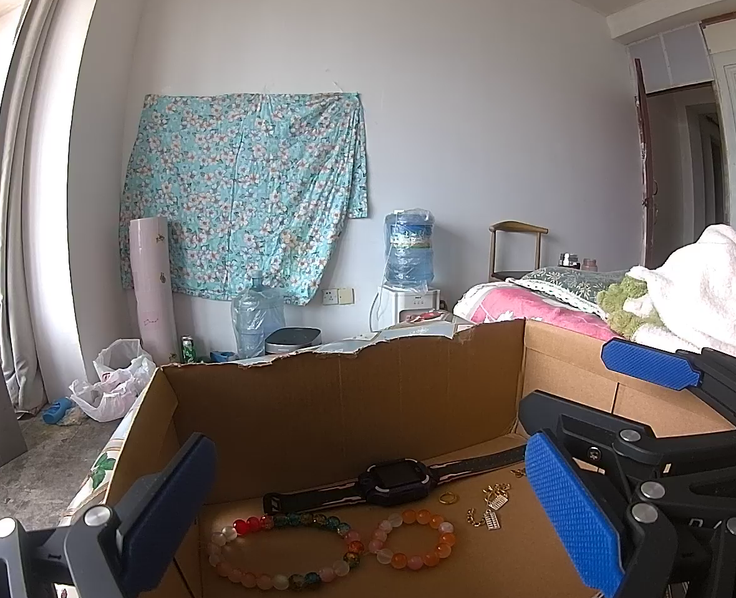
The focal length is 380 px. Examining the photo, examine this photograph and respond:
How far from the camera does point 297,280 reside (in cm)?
203.4

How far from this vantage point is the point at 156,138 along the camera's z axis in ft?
5.67

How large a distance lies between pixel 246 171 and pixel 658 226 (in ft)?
9.37

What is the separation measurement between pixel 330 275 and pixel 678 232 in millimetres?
2736

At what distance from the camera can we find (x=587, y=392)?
253 millimetres

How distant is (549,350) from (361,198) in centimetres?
185.4

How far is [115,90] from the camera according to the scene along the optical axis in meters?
1.47

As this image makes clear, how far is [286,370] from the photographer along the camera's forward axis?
0.25 m

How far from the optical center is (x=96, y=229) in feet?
4.84

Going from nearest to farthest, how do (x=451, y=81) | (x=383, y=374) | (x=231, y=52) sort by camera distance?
(x=383, y=374) → (x=231, y=52) → (x=451, y=81)

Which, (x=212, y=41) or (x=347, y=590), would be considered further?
(x=212, y=41)

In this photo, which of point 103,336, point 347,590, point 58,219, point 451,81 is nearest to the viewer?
point 347,590

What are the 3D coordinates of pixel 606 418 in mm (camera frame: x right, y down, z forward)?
(77, 37, 102)

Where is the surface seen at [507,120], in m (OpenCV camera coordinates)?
(0.825, -1.089, 2.019)

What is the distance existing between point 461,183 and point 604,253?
1119 mm

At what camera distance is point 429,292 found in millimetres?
1930

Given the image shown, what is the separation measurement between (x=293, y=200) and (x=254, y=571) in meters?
1.94

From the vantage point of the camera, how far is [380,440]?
279mm

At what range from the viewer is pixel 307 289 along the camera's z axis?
2.04 metres

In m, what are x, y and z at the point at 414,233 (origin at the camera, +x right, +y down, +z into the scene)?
(0.229, -0.327, 1.880)

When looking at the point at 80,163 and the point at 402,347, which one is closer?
the point at 402,347

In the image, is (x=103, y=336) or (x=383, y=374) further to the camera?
(x=103, y=336)

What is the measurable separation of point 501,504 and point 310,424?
149 mm
